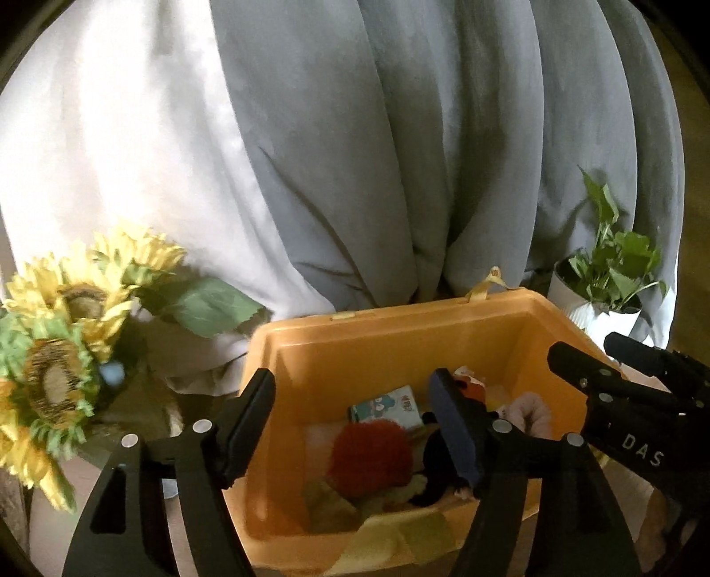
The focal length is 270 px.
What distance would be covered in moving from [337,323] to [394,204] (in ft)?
0.42

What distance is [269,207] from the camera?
303 mm

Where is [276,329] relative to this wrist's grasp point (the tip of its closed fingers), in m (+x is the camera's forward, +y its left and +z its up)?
(0.097, 0.065, 0.011)

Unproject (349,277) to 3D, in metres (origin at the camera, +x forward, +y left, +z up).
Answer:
(0.349, 0.003, 0.031)

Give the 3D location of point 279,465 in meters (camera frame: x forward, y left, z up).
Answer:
(0.157, 0.049, -0.112)

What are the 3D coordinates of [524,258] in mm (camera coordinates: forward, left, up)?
(304, -226, 56)

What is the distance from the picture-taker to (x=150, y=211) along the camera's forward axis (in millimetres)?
199

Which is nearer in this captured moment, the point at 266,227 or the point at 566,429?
the point at 566,429

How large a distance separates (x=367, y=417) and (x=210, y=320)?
175mm

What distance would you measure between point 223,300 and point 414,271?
216 mm

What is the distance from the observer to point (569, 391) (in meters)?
0.18

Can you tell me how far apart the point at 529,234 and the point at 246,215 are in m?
0.33

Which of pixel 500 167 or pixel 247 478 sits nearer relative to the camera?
pixel 247 478

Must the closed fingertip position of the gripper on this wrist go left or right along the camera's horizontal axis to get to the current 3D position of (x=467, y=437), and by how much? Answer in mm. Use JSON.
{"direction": "right", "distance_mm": 36}

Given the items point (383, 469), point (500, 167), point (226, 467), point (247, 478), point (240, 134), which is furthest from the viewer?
point (240, 134)

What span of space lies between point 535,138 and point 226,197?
32.2 cm

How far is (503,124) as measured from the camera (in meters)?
0.20

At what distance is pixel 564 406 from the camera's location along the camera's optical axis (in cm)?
18.8

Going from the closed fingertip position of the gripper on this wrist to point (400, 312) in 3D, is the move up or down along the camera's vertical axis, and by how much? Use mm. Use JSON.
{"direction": "up", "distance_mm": 25}

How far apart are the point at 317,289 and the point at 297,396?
0.16 metres

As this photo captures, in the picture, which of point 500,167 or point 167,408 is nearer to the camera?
point 167,408

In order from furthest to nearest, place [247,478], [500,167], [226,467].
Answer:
[500,167]
[247,478]
[226,467]

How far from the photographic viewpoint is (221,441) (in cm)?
6.8

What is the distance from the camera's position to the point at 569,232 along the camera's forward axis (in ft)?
1.03

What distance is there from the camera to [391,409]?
0.25 metres

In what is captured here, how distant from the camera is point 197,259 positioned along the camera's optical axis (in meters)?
0.24

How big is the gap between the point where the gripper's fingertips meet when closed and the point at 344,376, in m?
0.13
